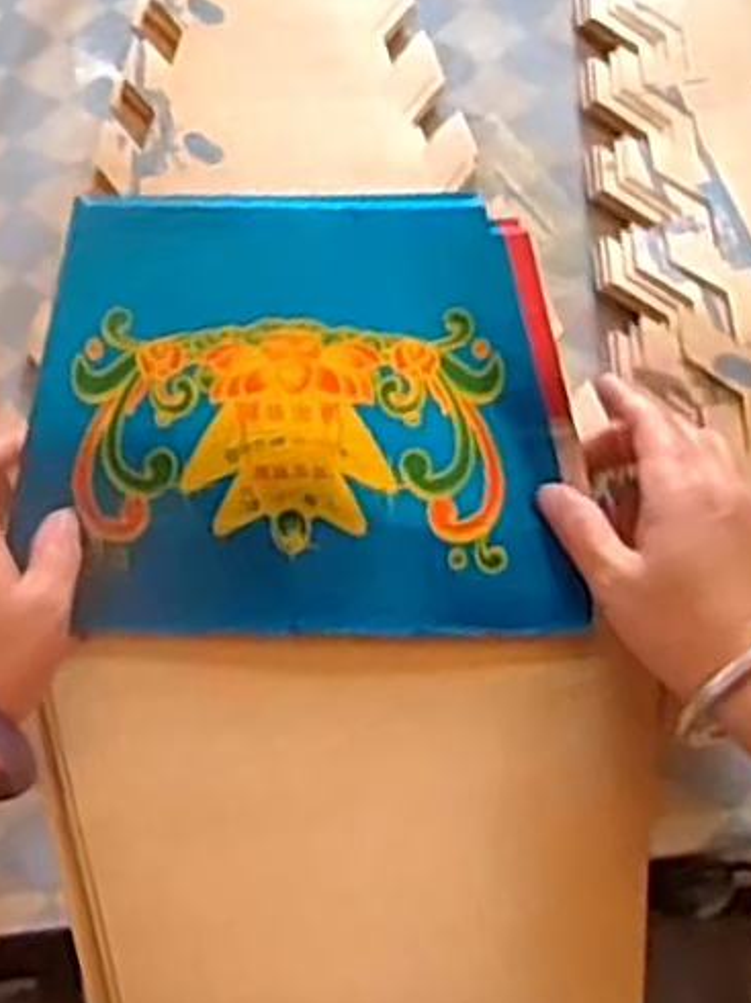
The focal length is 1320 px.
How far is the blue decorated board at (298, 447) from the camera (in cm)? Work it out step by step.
Edge pixels: (28, 414), (568, 414)
Actual size ≈ 22.5 cm
Size in the image = 568 - 28 = 540 px
Depth = focal length · actual size / size in the image = 1320 · 22.5 / 540 = 55.0 cm
